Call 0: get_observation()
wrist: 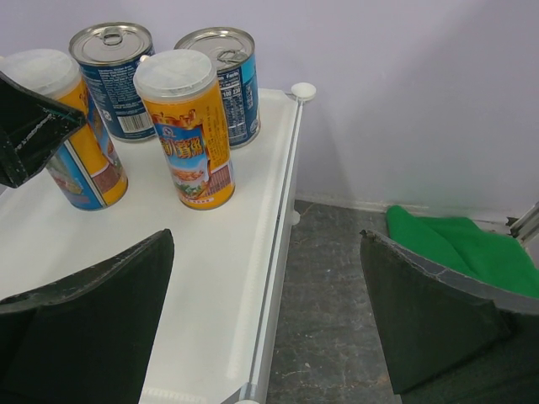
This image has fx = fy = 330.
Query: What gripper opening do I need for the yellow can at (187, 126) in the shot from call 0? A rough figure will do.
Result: approx. 59mm
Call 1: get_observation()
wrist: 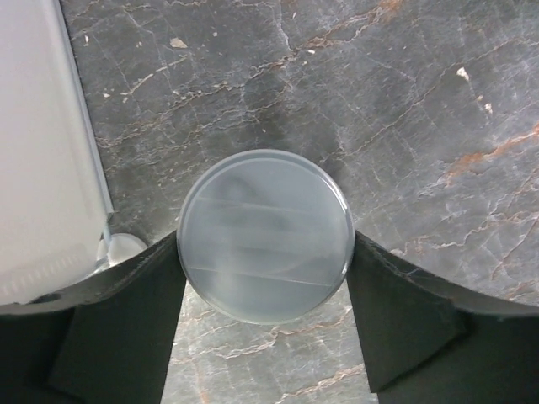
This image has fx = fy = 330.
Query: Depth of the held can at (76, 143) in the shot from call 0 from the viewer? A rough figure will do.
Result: approx. 286mm
